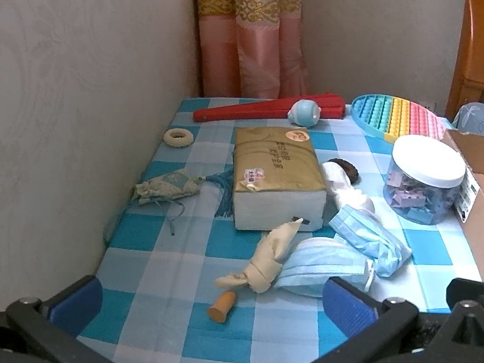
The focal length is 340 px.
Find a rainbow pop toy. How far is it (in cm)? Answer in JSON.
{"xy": [384, 116], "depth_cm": 54.7}
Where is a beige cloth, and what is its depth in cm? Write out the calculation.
Pixel: (263, 267)
Endpoints: (255, 248), (278, 273)
Size in pixels = sqrt((278 - 255)^2 + (273 - 248)^2) = 34 px
Physical size ≈ 3.0 cm
Distance from the camera = focal length * physical size / size in pixels = 340 * 3.0 / 34 = 30.0 cm
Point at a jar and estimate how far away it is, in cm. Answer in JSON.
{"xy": [425, 178], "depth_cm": 31.6}
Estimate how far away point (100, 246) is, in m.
0.34
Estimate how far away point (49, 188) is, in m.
0.24
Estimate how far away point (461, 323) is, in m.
0.07
